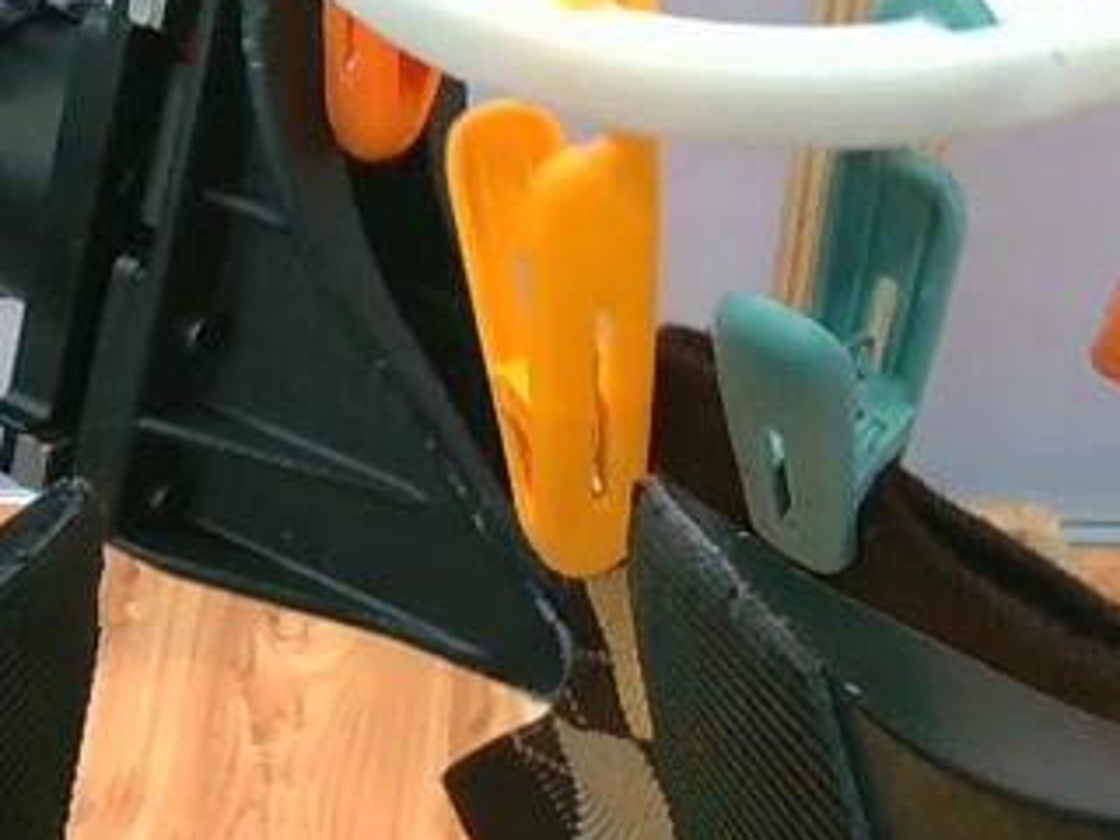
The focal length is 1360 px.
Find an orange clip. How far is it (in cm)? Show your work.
Location: (547, 334)
Edge pixels: (481, 339), (652, 339)
Size in the image = 652 − 481 = 171 px
Actual size ≈ 2.0 cm
Depth = focal length × actual size ÷ size in the image = 1360 × 2.0 ÷ 171 = 15.9 cm
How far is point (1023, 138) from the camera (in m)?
0.568
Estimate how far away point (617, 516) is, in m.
0.167
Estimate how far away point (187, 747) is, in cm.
58.5
